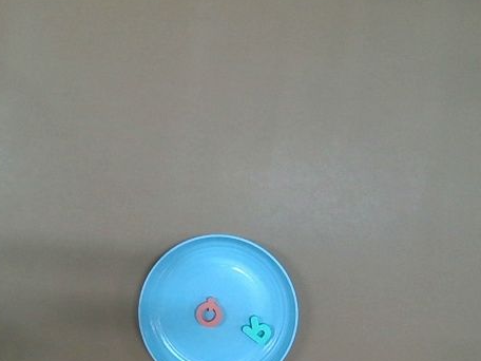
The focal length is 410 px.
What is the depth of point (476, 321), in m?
0.523
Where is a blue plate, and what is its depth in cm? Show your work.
Position in the image: (217, 303)
Edge pixels: (139, 313), (297, 313)
Apparent size = 297 − 139 = 158 px
Physical size ≈ 19.6 cm
Distance from the camera = focal length × physical size / apparent size = 410 × 19.6 / 158 = 50.9 cm
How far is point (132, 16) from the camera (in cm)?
50.9
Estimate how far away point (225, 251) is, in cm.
51.4
